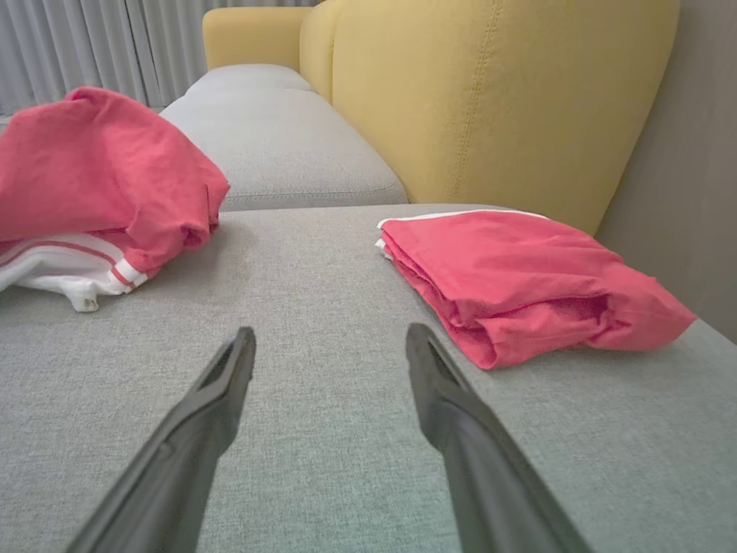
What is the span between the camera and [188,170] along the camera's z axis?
264mm

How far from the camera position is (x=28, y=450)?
14.5 cm

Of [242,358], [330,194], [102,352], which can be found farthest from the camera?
[330,194]

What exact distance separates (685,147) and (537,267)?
47.1cm

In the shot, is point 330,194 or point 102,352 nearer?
point 102,352

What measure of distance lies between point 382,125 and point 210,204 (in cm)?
63.5

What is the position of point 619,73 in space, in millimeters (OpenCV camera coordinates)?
(325, -264, 539)

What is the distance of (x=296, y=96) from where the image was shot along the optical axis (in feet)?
4.00

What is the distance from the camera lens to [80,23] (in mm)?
2715

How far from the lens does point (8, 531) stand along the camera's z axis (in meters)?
0.12

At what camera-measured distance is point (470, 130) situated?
0.56 meters

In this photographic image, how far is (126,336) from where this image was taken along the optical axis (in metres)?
0.21

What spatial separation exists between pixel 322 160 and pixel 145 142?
1.334ft

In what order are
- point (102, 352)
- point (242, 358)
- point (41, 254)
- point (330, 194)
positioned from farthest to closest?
point (330, 194), point (41, 254), point (102, 352), point (242, 358)

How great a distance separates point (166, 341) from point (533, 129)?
542 mm

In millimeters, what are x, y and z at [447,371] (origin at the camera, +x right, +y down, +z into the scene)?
(18, 22, 88)

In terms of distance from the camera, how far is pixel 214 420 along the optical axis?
7.4cm

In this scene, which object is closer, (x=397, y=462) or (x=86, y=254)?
(x=397, y=462)

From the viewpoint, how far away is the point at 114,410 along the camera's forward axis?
16.6cm

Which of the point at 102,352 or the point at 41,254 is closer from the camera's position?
the point at 102,352

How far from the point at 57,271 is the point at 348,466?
0.744 feet

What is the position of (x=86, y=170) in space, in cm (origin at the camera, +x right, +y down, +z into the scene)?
(-18.9, -7.3, 23.8)

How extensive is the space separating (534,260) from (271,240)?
208mm
